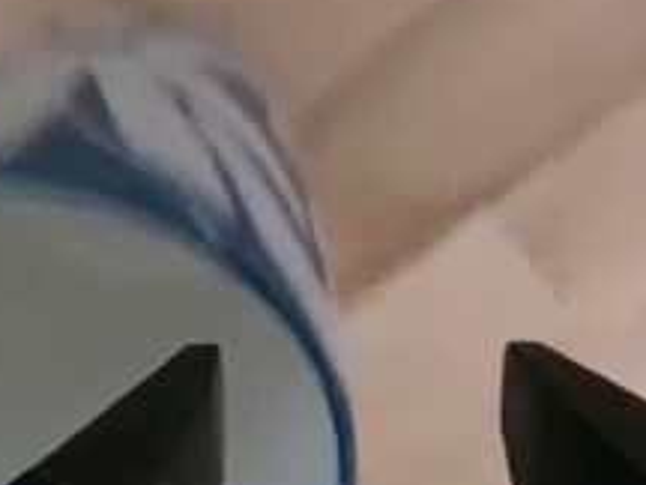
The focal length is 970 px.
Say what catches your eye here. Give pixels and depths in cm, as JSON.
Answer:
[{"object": "blue-patterned white mug", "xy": [7, 372], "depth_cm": 11.0}]

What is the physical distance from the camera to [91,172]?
0.335ft

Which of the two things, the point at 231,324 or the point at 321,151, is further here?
the point at 321,151

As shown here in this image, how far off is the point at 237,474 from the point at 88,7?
0.389 feet

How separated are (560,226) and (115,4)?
112mm

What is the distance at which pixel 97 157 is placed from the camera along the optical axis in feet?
0.350

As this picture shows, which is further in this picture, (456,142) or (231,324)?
(456,142)

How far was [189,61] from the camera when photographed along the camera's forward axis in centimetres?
20.1

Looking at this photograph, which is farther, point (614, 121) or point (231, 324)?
point (614, 121)

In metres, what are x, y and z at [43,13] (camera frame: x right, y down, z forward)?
(-0.059, -0.048, 0.200)

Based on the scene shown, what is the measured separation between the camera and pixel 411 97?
0.691ft

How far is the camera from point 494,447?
0.258 meters

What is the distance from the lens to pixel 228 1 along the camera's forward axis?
0.199 m

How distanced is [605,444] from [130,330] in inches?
2.09

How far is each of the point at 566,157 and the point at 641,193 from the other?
0.020 m

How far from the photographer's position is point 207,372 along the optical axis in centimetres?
9.6

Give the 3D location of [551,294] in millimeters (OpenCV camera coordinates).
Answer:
(55, 12, 235)

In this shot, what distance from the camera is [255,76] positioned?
0.207 meters
